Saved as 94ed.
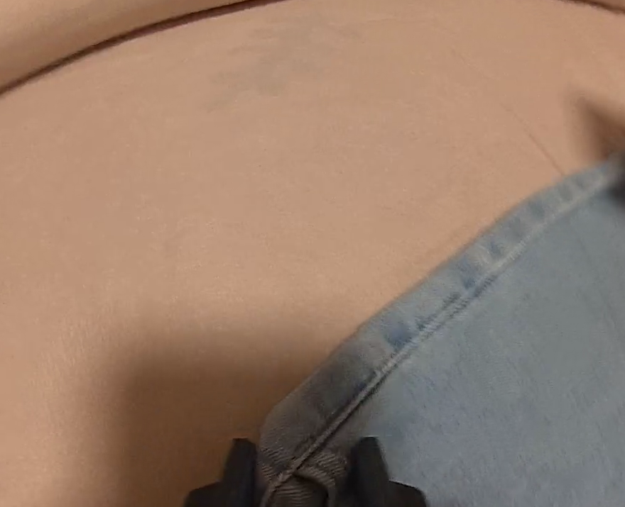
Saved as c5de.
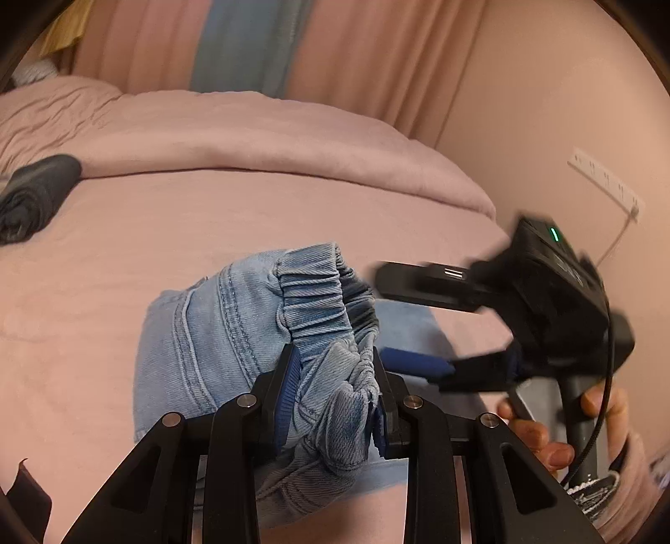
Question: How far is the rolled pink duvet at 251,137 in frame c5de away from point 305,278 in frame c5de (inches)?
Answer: roughly 18.8 inches

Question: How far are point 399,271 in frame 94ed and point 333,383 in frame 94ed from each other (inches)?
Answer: roughly 1.8 inches

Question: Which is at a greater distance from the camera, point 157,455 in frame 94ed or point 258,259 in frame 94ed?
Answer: point 258,259 in frame 94ed

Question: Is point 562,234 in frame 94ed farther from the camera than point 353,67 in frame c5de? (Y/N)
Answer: N

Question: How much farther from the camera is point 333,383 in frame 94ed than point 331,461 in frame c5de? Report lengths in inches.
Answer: 1.6 inches

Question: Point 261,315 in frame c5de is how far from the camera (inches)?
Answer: roughly 4.5 inches

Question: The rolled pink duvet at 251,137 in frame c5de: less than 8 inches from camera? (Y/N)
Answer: N

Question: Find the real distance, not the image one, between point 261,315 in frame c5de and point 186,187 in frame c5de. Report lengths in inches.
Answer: roughly 15.8 inches

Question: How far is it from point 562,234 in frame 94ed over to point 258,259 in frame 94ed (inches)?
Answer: roughly 4.7 inches

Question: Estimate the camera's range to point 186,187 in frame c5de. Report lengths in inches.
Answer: roughly 15.1 inches

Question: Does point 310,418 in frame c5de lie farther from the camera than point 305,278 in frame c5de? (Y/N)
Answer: N

